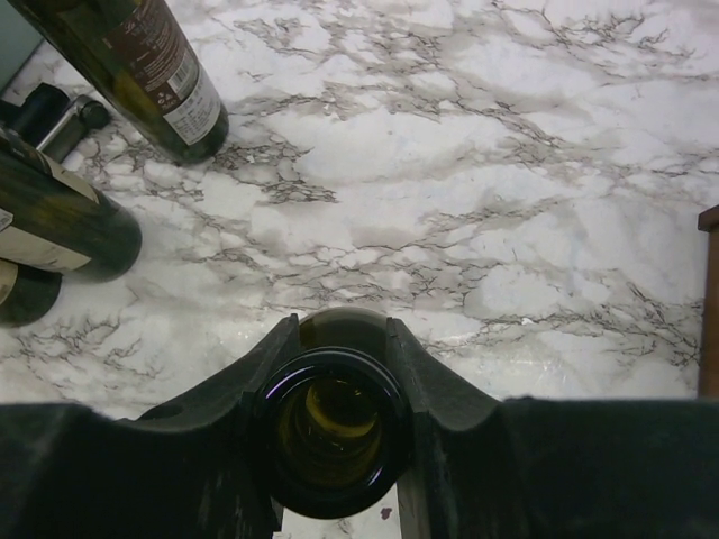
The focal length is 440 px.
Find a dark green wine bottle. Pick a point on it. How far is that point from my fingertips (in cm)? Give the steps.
Where the fingertips would meet: pixel (345, 330), depth ~ 14.9 cm
Dark green wine bottle: pixel (61, 227), depth ~ 29.4 cm
Ahead = object depth - fingertip depth = 29.4 - 14.9 = 14.5 cm
Right of the fingertips ~ -19.8 cm
Down from the fingertips ~ -5.0 cm
Distance = sqrt(ahead**2 + right**2 + down**2) = sqrt(14.5**2 + (-19.8)**2 + (-5.0)**2) = 25.0 cm
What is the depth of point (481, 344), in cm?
36.0
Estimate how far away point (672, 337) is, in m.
0.355
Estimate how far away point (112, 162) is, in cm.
41.2
